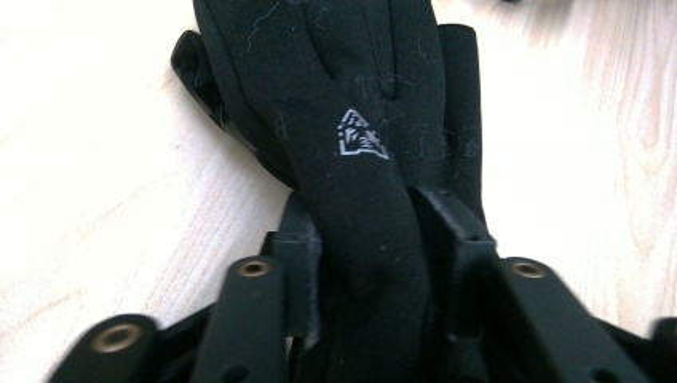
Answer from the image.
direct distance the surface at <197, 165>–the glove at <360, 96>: 6.3 cm.
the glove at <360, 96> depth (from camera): 9.5 cm.
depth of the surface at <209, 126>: 12.6 cm.
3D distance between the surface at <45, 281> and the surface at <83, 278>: 1.0 cm.
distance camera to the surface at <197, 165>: 12.0 cm.
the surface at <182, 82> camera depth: 12.3 cm.
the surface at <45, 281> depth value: 10.1 cm.
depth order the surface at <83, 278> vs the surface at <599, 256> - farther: The surface at <599, 256>.
